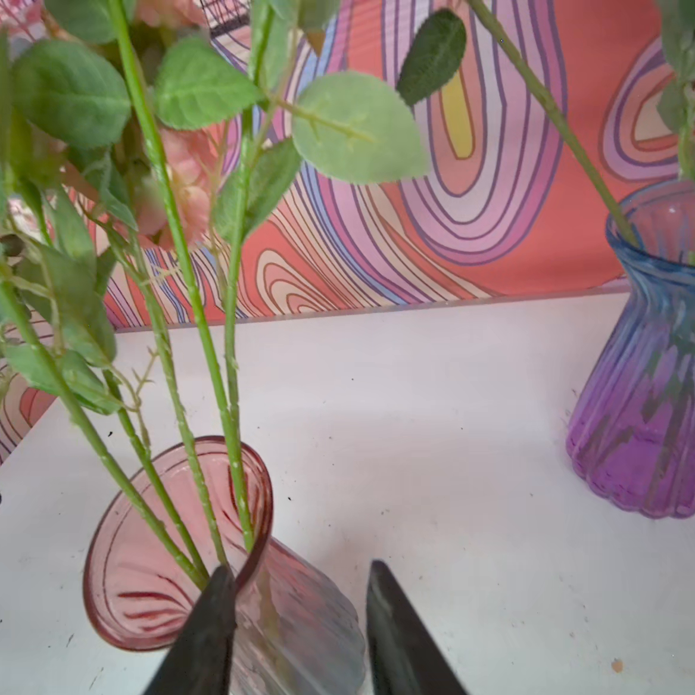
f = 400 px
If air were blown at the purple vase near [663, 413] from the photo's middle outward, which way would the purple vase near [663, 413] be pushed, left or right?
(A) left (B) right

B

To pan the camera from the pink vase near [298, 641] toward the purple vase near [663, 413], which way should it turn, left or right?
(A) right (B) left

A

